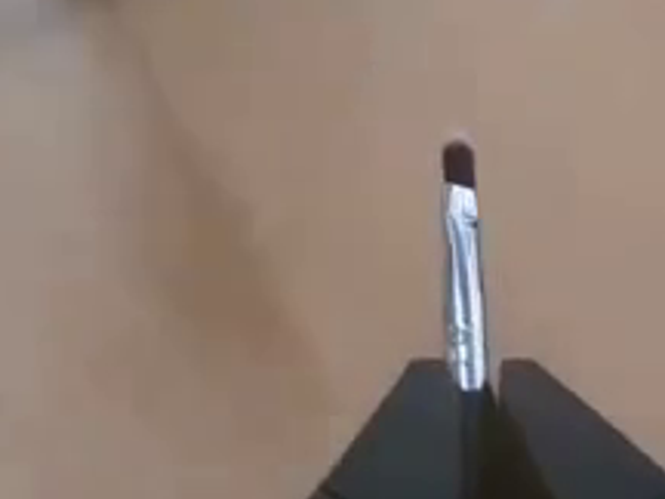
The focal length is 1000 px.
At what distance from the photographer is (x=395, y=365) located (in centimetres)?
19.3

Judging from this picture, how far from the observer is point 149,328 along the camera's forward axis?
221 millimetres

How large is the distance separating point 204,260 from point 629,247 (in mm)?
95

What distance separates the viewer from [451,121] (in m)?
0.244

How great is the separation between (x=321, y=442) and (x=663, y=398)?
2.43 inches

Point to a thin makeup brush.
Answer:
[466,263]

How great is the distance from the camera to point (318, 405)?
19.2cm

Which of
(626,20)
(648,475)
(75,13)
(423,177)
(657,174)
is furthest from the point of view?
(75,13)

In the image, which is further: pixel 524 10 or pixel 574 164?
pixel 524 10

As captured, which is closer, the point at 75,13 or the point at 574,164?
the point at 574,164

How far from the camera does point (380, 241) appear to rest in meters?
0.220

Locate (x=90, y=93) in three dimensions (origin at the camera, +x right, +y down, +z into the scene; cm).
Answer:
(-7.3, -4.7, 30.4)

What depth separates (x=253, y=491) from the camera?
0.182m

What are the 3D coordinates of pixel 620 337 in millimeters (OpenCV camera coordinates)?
(53, 16, 183)

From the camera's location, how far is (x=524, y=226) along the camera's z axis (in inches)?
8.30

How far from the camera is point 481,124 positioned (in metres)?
0.240

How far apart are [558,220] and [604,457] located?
13.3 cm
